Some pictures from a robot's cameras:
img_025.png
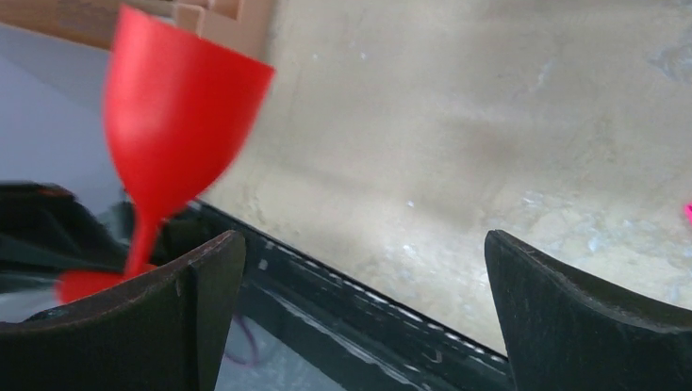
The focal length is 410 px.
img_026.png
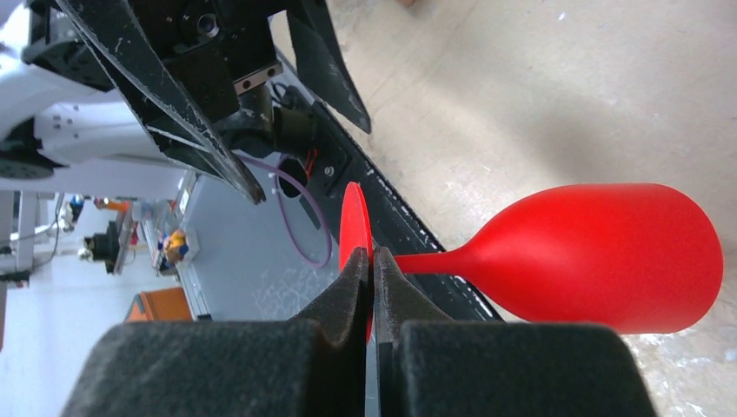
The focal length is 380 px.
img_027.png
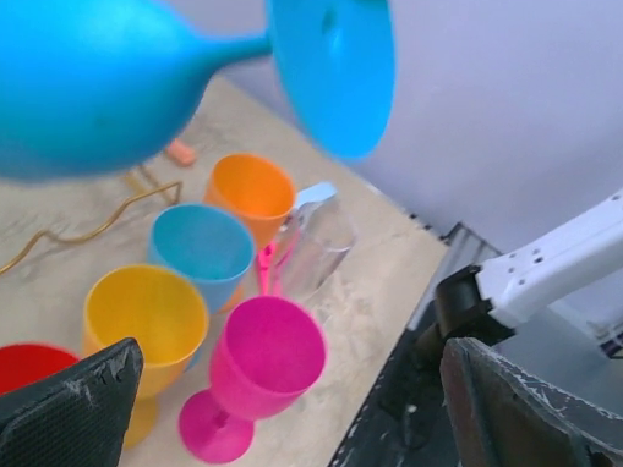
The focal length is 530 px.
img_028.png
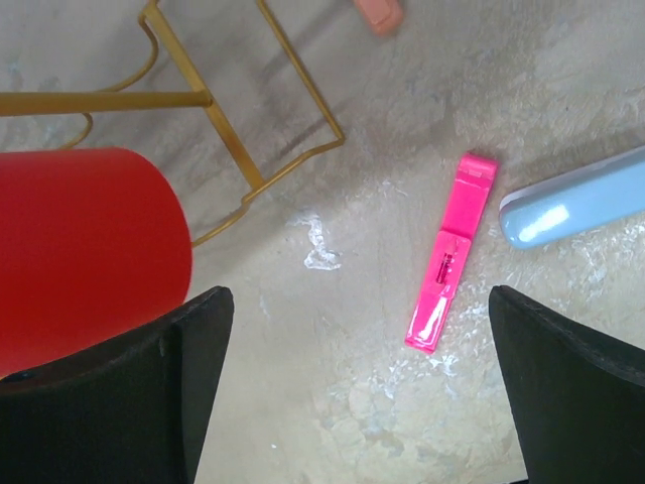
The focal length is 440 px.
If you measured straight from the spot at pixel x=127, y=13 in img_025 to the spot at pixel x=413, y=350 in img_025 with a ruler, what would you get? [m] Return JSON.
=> {"result_m": 0.342}
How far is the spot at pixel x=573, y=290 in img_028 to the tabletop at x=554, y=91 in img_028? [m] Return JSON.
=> {"result_m": 0.135}
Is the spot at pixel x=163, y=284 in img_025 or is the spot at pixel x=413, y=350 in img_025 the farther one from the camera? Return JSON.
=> {"result": "spot at pixel x=413, y=350 in img_025"}
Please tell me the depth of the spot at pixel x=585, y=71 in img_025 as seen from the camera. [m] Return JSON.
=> {"result_m": 0.292}
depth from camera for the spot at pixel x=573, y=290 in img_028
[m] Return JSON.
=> {"result_m": 0.288}
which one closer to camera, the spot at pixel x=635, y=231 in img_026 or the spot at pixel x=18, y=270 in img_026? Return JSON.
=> {"result": "spot at pixel x=635, y=231 in img_026"}
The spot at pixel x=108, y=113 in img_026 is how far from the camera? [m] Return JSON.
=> {"result_m": 0.429}
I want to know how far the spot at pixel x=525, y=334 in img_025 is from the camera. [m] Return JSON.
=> {"result_m": 0.110}
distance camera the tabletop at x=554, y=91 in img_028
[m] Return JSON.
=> {"result_m": 0.261}
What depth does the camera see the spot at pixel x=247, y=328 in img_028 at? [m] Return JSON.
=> {"result_m": 0.428}
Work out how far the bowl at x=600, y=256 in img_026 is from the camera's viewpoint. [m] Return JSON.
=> {"result_m": 0.163}
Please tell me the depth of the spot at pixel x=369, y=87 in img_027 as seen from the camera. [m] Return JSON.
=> {"result_m": 0.161}
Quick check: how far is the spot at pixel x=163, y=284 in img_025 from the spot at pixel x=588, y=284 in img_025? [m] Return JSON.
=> {"result_m": 0.097}
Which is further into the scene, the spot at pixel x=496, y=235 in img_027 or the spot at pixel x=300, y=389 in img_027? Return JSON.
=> {"result": "spot at pixel x=496, y=235 in img_027"}
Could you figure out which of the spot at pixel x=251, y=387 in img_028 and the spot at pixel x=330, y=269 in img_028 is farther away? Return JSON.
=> {"result": "spot at pixel x=251, y=387 in img_028"}
